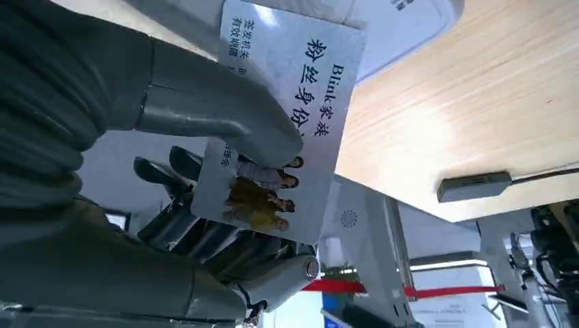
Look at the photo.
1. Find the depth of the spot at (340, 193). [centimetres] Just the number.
149.0
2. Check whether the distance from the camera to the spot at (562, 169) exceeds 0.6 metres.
No.
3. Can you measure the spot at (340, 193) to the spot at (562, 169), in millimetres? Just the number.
1161
